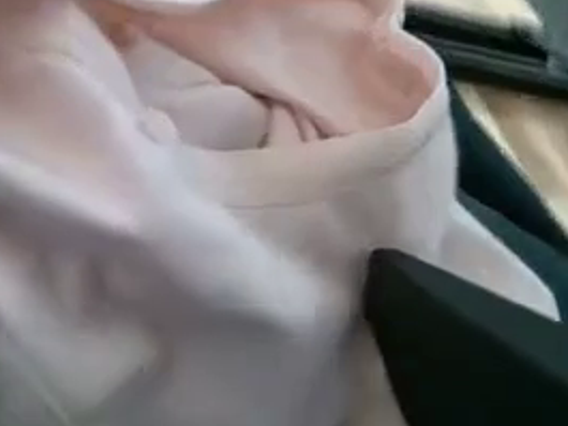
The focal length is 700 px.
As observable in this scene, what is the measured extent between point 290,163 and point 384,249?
23mm

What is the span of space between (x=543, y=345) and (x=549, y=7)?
124.03 inches

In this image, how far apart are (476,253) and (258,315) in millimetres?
46

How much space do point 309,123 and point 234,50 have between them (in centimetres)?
1.6

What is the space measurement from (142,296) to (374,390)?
0.131 ft

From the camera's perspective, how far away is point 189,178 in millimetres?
93

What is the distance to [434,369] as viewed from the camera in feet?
0.309

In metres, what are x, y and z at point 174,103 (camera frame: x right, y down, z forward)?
(-0.016, -0.016, 0.101)

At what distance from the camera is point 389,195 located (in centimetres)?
10.6

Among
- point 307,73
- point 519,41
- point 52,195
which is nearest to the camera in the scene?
point 52,195

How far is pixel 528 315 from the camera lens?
3.51 inches

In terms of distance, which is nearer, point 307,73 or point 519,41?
point 307,73

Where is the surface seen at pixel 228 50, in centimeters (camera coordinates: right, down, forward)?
(-0.9, -2.5, 10.7)

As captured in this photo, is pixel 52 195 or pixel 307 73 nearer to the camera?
pixel 52 195

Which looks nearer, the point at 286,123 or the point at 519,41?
the point at 286,123

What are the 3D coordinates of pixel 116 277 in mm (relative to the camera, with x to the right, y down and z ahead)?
(-21, 8, 84)

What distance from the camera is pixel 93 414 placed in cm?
8.3

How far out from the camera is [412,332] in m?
0.099

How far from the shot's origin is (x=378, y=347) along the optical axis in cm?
11.1

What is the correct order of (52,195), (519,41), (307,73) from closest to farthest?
1. (52,195)
2. (307,73)
3. (519,41)

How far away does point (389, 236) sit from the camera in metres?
0.108

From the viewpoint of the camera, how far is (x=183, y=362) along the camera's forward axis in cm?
9.0
